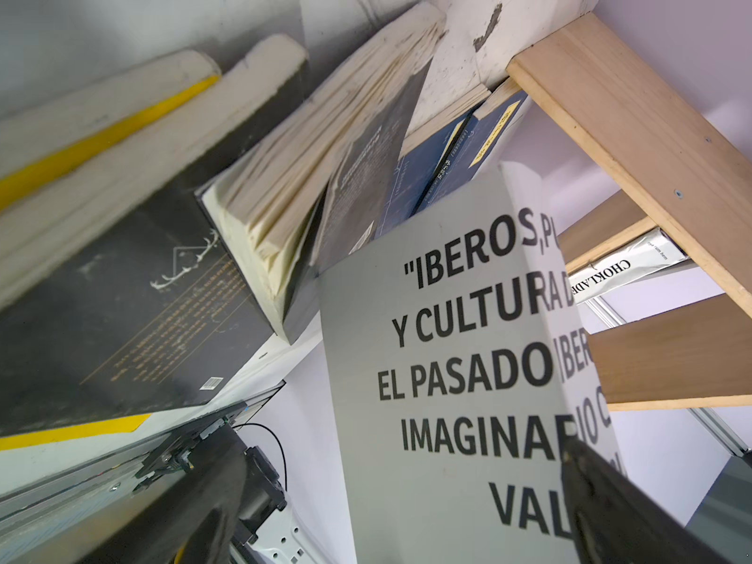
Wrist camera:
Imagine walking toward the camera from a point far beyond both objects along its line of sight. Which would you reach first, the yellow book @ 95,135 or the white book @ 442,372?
the white book
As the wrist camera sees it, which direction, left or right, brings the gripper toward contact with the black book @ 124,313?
left
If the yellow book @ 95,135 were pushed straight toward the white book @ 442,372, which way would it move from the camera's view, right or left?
right
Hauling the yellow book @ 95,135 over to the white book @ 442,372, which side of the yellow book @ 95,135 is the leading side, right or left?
right
